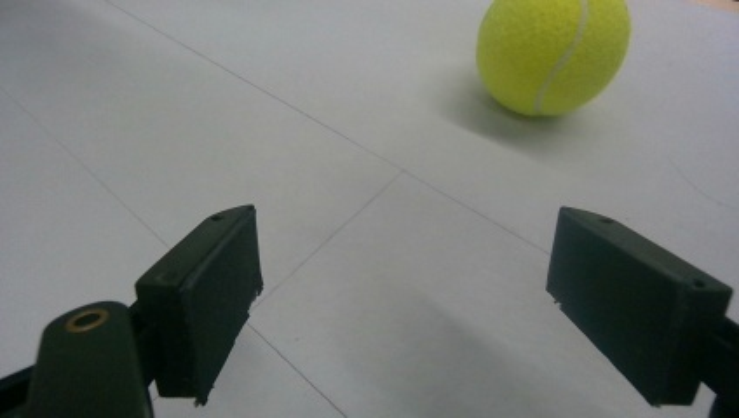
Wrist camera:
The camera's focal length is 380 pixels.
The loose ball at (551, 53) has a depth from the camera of 15.8 centimeters.
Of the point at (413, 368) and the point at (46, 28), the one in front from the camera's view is the point at (413, 368).
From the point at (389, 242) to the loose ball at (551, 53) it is 10.5 centimeters.
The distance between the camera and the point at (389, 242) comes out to 14.9 centimeters.
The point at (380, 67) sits 22.9 centimeters from the camera.
